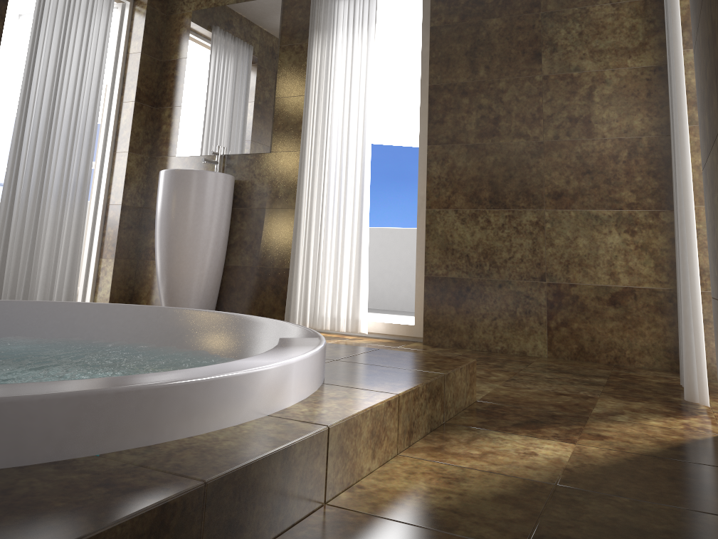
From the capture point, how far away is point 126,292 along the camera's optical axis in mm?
4242

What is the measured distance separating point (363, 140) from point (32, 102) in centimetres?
190

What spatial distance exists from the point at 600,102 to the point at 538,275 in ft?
3.03

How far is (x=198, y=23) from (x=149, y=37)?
37cm

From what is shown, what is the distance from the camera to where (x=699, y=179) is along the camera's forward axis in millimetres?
2663

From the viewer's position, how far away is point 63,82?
11.7 feet

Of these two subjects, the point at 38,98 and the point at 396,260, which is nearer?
the point at 38,98

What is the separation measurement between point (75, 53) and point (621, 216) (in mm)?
3257

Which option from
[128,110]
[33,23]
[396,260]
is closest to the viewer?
[33,23]

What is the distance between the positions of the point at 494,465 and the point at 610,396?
101cm

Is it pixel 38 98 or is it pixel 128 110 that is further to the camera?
pixel 128 110

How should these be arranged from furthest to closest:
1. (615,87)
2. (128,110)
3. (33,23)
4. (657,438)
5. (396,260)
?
(396,260), (128,110), (33,23), (615,87), (657,438)

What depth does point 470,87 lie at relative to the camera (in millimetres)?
3299

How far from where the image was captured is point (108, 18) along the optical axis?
3.76m

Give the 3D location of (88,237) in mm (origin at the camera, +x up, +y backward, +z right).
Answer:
(213, -4156, -1803)

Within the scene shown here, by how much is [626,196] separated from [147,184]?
308cm

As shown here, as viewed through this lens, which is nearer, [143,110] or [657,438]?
[657,438]

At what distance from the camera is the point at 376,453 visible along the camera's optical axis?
4.47ft

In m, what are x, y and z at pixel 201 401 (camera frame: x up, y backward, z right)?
(-0.21, -1.07, -0.26)

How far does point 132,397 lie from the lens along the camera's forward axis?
978mm

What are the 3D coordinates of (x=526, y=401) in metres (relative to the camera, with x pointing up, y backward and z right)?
(-0.41, -2.11, 0.54)

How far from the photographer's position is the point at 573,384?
2461 millimetres

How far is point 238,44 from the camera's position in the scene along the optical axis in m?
3.98
